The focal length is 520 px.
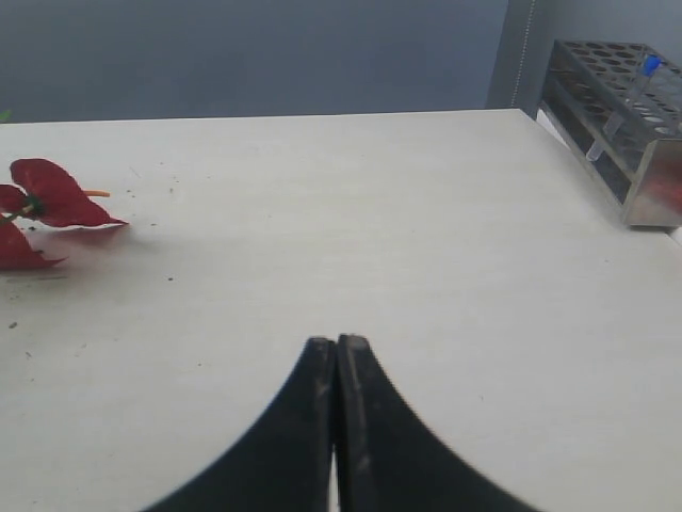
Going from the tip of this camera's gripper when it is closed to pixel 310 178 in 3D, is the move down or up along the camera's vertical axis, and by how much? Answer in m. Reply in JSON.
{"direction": "up", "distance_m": 0.085}

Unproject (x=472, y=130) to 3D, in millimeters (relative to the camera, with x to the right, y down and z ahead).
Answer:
(154, -118, 609)

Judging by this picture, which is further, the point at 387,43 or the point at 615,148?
the point at 387,43

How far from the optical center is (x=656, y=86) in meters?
0.505

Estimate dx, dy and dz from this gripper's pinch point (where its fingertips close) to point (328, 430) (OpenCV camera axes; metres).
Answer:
(-0.001, -0.001, -0.039)

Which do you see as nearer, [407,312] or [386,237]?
[407,312]

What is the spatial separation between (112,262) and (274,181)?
0.552 feet

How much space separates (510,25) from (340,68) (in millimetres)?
299

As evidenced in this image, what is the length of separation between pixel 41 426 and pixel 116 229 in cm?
18.6

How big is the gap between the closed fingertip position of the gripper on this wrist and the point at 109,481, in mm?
211

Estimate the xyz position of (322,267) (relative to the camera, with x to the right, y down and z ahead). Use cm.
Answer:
(-1.3, 2.7, 40.7)

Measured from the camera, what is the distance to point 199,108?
873 mm

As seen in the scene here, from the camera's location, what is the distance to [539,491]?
0.268 m

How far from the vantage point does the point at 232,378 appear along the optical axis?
0.322 metres

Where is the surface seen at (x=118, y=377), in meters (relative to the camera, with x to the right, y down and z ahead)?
(-0.134, 0.087, 0.321)

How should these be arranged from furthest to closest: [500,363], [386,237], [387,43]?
[387,43]
[386,237]
[500,363]

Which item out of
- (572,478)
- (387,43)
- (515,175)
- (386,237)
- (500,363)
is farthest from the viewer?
(387,43)

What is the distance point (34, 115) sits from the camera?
835 millimetres

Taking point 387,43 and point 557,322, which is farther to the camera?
point 387,43

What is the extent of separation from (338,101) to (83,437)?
2.356 feet

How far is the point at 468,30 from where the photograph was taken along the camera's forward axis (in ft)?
2.890

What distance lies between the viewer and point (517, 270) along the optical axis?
1.340 feet

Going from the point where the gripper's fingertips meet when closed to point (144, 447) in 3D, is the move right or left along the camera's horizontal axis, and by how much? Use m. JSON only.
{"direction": "left", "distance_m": 0.104}

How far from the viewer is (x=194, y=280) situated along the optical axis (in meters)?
0.393

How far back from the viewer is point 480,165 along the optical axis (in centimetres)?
54.2

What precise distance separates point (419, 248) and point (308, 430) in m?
0.358
